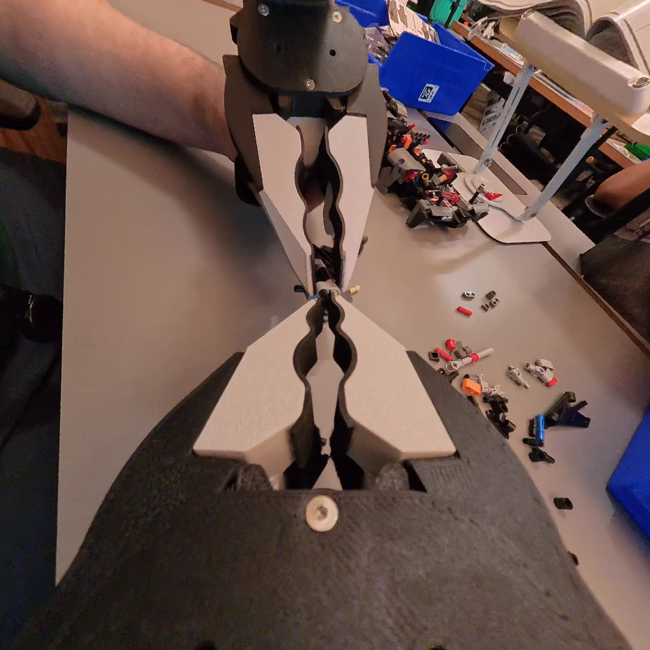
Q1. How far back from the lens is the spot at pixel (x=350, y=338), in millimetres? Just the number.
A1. 101

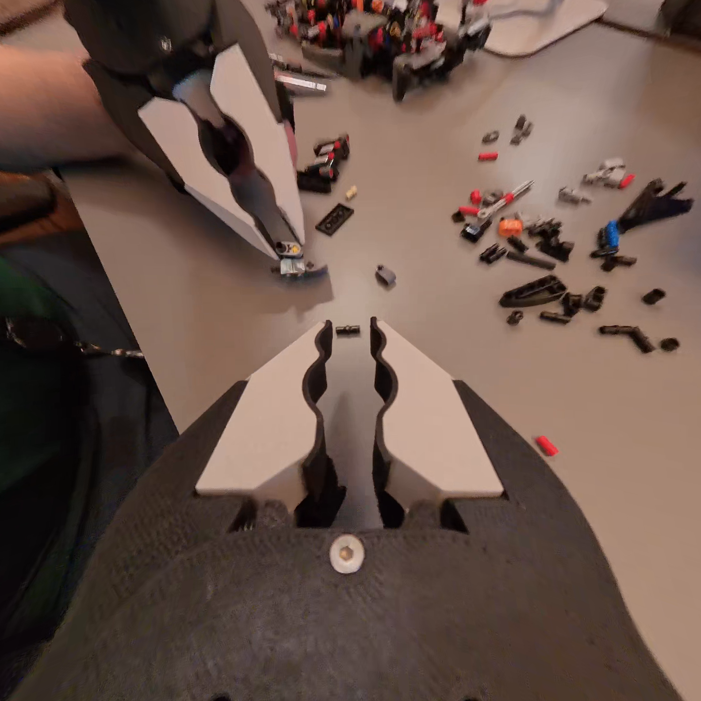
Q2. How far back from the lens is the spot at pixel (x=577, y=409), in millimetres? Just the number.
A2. 162

